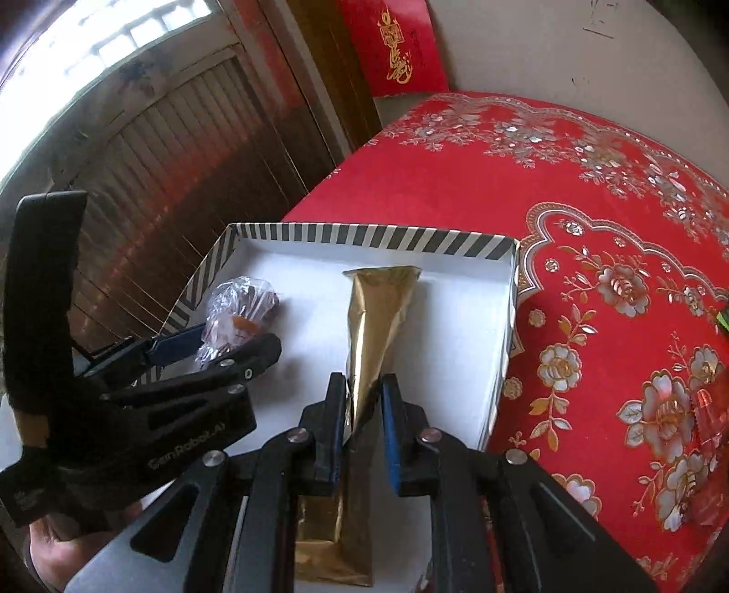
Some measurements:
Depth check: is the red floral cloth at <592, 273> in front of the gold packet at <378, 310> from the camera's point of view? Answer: No
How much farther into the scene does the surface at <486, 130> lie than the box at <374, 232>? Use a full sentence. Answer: The depth gap between the box at <374, 232> and the farther surface at <486, 130> is 10.2 cm.
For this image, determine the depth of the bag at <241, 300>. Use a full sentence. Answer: Looking through the camera, the bag at <241, 300> is about 17.0 cm away.
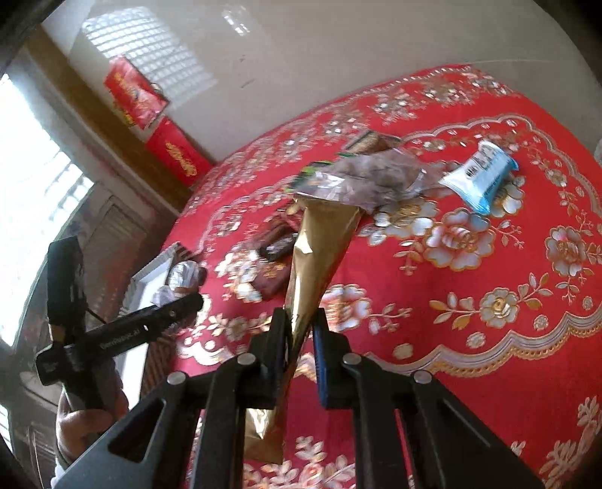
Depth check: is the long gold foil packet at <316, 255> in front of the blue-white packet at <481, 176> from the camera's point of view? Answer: Yes
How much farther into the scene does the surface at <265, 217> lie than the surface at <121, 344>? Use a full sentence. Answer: The depth gap between the surface at <121, 344> and the farther surface at <265, 217> is 20.1 cm.
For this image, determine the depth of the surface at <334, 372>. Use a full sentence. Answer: Looking through the camera, the surface at <334, 372> is about 7.5 cm away.
